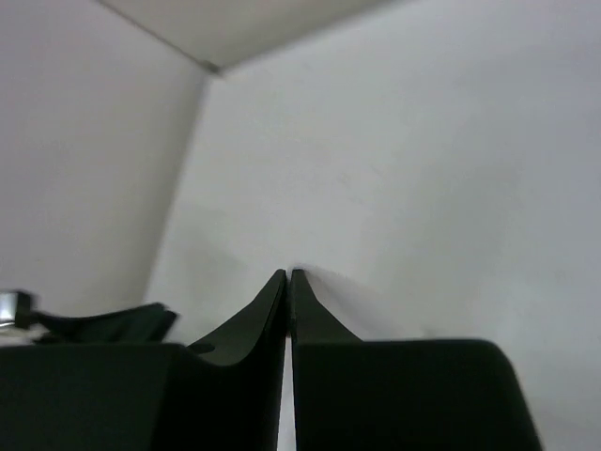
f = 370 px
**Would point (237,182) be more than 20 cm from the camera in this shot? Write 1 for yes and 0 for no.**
1

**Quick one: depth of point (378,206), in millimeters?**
335 mm

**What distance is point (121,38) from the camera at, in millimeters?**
688 mm

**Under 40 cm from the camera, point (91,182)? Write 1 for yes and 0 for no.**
0

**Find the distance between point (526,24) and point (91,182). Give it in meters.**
0.689 m

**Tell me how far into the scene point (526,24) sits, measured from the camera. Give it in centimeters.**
27.5 cm

